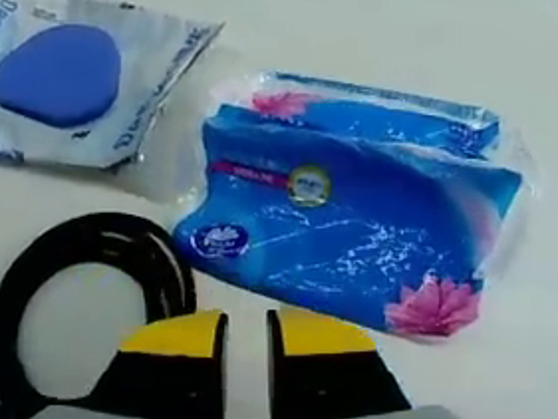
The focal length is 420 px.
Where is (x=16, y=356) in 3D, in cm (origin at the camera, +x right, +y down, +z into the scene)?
(-11.5, 7.4, 15.8)

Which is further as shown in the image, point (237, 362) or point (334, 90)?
point (334, 90)

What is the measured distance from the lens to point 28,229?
0.191m

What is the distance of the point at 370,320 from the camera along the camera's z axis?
0.159m

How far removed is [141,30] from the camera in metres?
0.229

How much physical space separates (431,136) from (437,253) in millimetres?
55

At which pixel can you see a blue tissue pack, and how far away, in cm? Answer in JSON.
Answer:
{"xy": [356, 195], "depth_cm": 17.2}

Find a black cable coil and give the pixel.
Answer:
(78, 296)

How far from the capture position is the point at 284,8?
239mm

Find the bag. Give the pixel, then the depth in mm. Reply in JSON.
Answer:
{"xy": [147, 56], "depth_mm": 221}

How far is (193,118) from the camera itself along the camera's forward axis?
0.210 metres

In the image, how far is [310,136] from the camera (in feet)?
0.540

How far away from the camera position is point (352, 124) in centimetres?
18.6

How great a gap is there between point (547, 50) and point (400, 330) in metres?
0.187

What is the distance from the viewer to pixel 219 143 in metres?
0.168

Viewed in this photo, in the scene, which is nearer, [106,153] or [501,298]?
[501,298]

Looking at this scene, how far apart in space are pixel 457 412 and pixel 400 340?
0.131ft

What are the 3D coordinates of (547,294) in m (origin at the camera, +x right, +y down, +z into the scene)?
(0.116, 0.043, 0.153)

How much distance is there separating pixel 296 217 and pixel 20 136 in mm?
170

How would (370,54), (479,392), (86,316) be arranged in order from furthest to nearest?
(370,54), (86,316), (479,392)
